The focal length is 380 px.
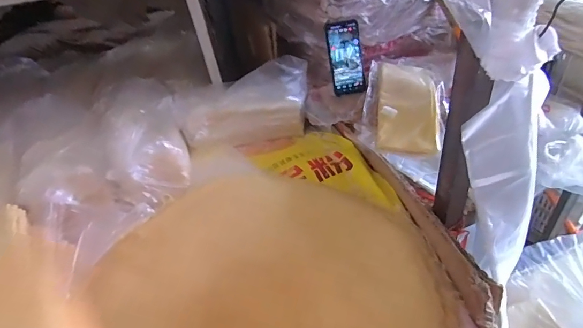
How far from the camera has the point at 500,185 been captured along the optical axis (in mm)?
405

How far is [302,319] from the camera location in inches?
22.05

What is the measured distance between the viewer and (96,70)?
1110 mm

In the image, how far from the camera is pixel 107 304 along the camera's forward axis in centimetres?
56.7

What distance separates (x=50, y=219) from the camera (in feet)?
2.222

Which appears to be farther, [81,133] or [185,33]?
[185,33]

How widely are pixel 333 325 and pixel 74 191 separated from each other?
517mm

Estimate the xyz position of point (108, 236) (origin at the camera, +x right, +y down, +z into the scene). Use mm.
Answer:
(-335, 138, 740)

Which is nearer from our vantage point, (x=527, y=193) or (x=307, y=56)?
(x=527, y=193)

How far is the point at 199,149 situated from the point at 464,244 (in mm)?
584

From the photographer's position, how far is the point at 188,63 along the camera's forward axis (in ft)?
3.804

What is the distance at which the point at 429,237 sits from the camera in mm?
620

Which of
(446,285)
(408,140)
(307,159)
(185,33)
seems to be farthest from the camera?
(185,33)

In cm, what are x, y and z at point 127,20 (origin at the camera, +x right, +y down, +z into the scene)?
(-50.9, -45.1, 130.3)

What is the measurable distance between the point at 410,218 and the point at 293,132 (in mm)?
358

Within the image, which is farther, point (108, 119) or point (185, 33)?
point (185, 33)

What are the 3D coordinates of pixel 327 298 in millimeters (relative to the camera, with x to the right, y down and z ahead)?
(59, 213, 577)

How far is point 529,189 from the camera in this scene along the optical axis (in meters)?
0.417

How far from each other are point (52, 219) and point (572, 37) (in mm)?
1162

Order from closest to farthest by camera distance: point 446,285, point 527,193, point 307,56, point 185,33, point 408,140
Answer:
point 527,193 < point 446,285 < point 408,140 < point 307,56 < point 185,33

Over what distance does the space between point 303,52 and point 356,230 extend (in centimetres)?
51.8

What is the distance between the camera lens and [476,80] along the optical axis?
0.435 meters

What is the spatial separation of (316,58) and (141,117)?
1.435ft
